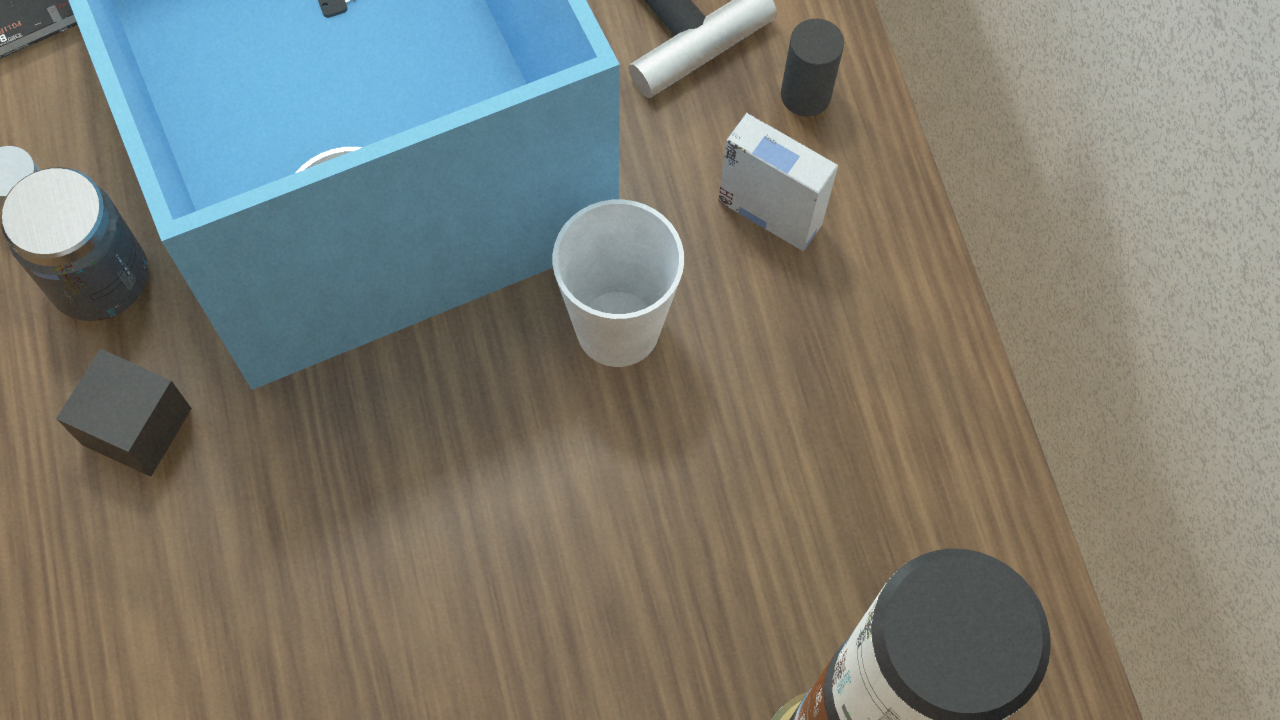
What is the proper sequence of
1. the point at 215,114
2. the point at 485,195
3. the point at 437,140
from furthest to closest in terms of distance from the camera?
the point at 215,114, the point at 485,195, the point at 437,140

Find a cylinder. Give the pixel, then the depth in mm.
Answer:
(811, 67), 1048 mm

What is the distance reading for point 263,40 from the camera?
1119 mm

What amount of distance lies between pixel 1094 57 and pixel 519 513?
1.765ft

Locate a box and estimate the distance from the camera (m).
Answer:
(776, 181), 1.009 m

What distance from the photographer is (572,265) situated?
98.7 centimetres

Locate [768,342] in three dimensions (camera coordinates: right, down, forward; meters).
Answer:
(0.084, -0.012, 1.044)

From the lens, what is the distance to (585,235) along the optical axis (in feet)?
3.206

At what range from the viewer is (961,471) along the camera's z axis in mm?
1013

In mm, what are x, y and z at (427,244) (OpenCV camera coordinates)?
(-128, -69, 953)

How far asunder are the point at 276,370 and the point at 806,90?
39.8cm

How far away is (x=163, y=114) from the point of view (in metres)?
1.096

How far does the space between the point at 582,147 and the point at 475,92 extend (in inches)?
8.01

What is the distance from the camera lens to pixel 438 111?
1.100m

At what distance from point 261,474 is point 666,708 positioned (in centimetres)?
29.4

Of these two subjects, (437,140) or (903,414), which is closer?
(437,140)

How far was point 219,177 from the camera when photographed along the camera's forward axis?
107.9cm

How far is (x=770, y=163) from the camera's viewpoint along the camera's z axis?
99.6 centimetres

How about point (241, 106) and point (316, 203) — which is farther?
point (241, 106)
